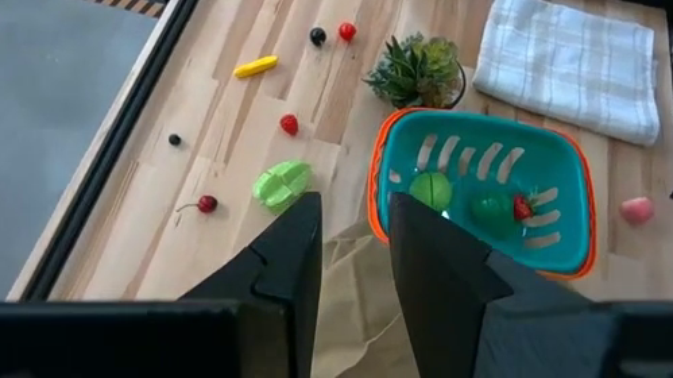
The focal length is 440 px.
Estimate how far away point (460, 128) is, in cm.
51.1
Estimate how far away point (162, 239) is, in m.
0.530
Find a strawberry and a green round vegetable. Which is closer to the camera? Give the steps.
Strawberry: pixel (287, 120), depth ~ 58.5 cm
Green round vegetable: pixel (432, 186), depth ~ 52.7 cm
Depths: 52.7 < 58.5
Answer: green round vegetable
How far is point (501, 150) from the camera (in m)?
0.536
